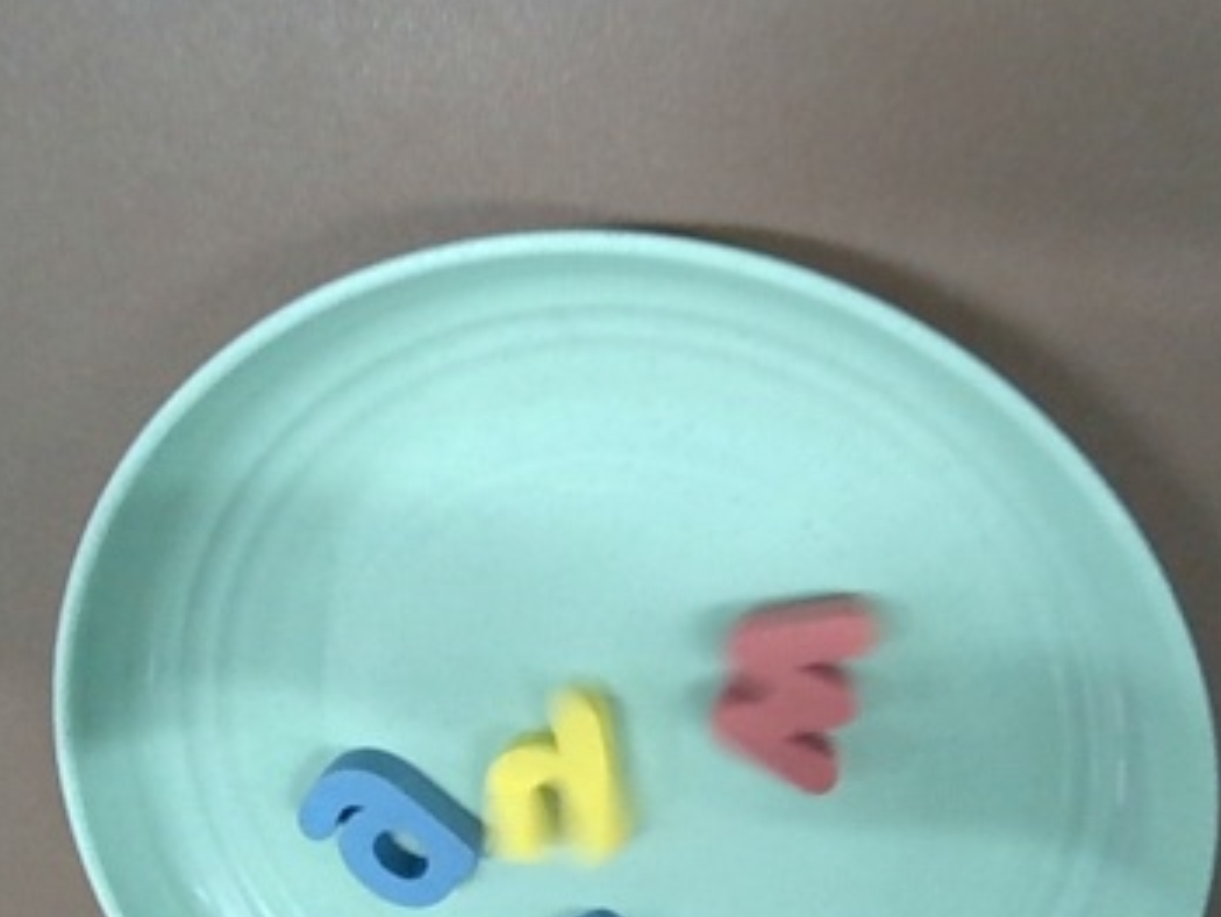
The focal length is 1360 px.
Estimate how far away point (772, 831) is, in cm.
25.1
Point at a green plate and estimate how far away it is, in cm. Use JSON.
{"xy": [552, 444], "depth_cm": 22.8}
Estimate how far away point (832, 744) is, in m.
0.241
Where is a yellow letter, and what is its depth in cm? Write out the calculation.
Pixel: (566, 775)
Edge pixels: (486, 775), (622, 775)
Size in pixels = 622 - 486 = 136 px
Real size ≈ 2.5 cm
Distance = focal length · real size / size in pixels = 1360 · 2.5 / 136 = 25.0 cm
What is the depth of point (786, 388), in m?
0.215
